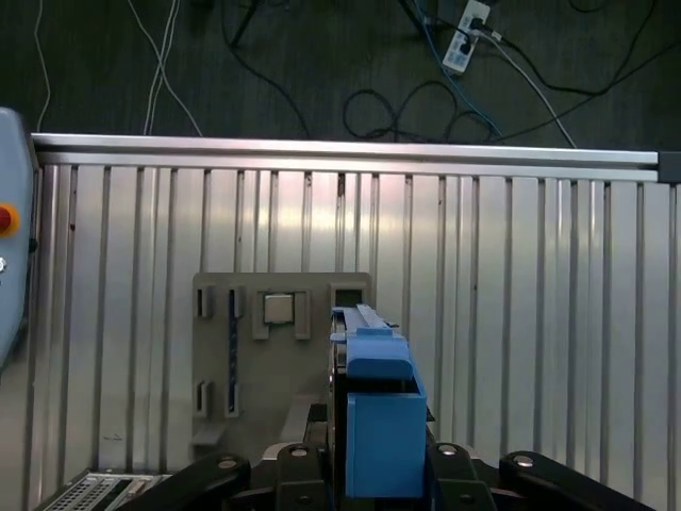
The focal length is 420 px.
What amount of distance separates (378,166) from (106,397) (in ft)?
1.38

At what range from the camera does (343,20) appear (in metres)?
1.36

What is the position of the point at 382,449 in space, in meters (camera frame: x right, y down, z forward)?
(0.012, 0.050, 0.110)

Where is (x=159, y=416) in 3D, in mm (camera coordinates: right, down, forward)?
(-210, 183, 491)

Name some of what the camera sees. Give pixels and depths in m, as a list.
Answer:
- slatted table [532, 318]: 0.498 m
- grey parts rack [282, 351]: 0.486 m
- disk [378, 416]: 0.111 m

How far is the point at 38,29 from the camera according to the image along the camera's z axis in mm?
1377

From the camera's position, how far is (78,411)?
491 mm

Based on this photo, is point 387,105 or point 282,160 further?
point 387,105

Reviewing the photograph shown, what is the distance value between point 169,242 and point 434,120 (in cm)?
108.8

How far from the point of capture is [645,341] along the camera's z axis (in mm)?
498

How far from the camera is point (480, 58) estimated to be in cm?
136.3

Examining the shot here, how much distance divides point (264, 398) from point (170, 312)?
150 millimetres

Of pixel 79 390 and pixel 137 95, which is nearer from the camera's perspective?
pixel 79 390

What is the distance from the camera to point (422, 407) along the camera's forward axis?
0.368ft

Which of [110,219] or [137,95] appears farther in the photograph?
[137,95]

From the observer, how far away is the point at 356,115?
1.36 metres

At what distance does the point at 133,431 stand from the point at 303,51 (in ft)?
4.08

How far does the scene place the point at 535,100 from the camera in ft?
4.48
